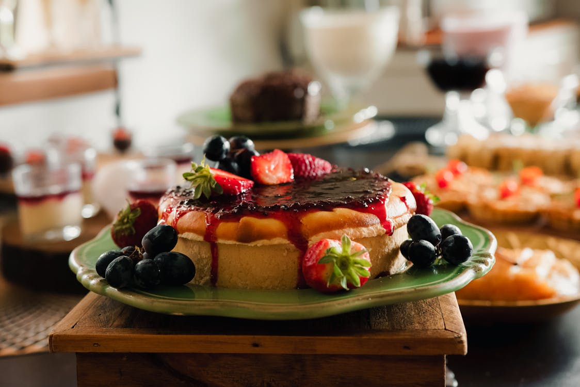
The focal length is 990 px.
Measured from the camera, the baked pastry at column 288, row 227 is 58.8cm away.
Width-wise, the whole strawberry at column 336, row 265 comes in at 3.9cm.
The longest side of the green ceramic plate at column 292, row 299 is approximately 23.3cm.
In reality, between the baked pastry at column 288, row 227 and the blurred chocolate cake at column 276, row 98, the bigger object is the baked pastry.
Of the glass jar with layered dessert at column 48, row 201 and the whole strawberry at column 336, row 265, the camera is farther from the glass jar with layered dessert.
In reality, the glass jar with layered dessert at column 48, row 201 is 5.6cm wide.
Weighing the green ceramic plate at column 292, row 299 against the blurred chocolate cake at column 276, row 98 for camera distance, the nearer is the green ceramic plate.
